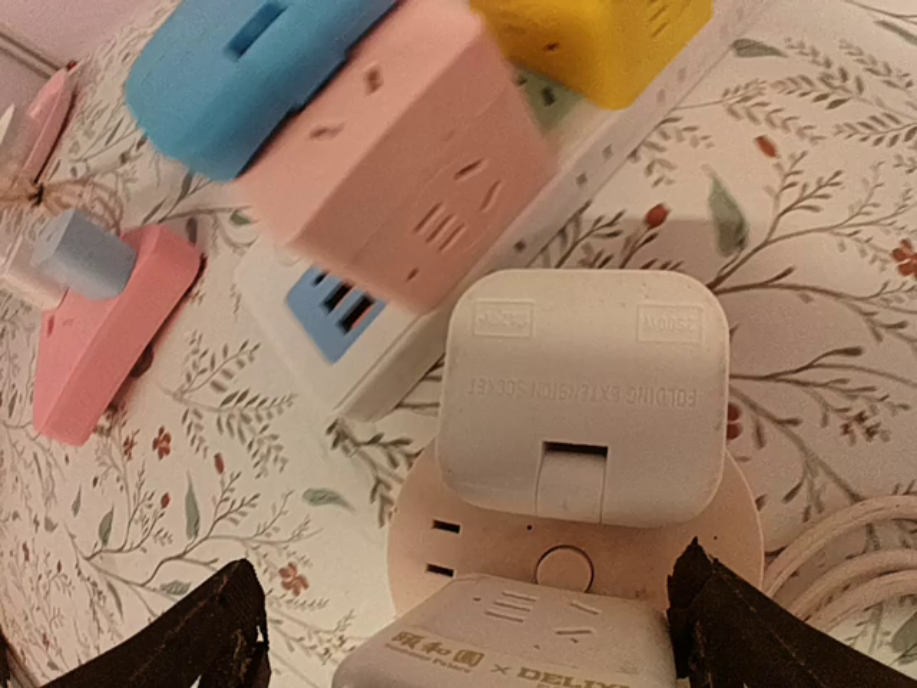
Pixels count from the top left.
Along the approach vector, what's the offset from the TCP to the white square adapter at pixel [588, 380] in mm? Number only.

21

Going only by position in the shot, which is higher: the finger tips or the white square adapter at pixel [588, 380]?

the white square adapter at pixel [588, 380]

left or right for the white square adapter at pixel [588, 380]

right

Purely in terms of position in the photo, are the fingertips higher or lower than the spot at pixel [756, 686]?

higher

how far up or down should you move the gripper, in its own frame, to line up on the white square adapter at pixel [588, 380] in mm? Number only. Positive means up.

39

